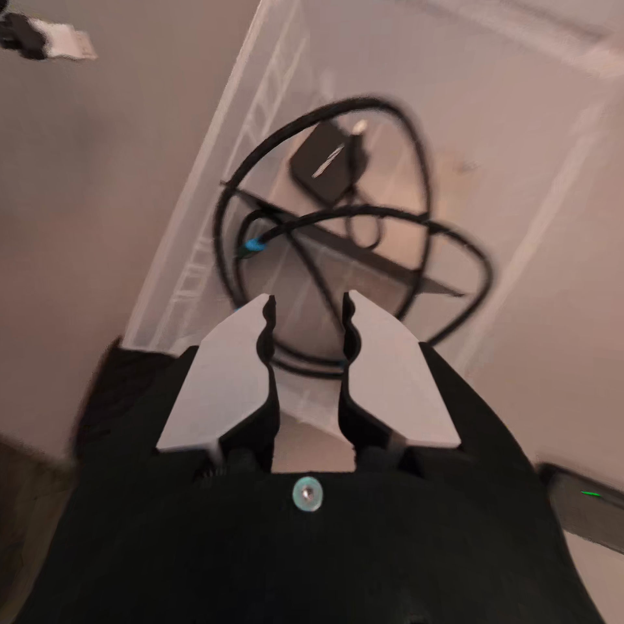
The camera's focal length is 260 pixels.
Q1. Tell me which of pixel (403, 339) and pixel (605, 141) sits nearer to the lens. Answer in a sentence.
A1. Of the two, pixel (403, 339) and pixel (605, 141), the one nearest the camera is pixel (403, 339).

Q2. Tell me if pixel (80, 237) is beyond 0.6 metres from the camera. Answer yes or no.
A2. No

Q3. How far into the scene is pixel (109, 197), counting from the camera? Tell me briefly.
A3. The distance from the camera to pixel (109, 197) is 0.282 metres.

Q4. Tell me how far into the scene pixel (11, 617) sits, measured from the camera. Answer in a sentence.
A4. As far as I can tell, pixel (11, 617) is 0.341 metres from the camera.

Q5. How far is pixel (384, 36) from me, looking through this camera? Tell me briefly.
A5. Pixel (384, 36) sits 0.248 metres from the camera.

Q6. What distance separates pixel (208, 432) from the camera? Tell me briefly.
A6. The distance from the camera to pixel (208, 432) is 0.065 metres.

